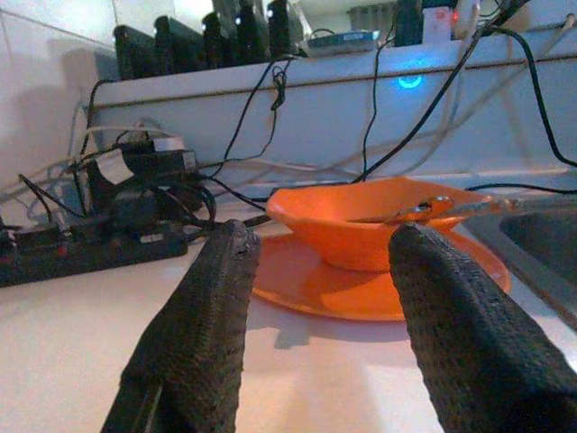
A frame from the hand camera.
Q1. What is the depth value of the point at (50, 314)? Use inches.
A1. Roughly 11.9 in.

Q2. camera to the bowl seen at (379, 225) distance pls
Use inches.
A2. Roughly 9.5 in.

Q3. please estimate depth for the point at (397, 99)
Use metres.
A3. Roughly 0.560 m.

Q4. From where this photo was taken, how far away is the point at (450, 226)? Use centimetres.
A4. Roughly 28.5 cm.

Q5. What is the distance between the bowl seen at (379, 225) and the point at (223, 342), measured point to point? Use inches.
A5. Roughly 7.5 in.

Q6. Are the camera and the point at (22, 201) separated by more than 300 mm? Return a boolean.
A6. True

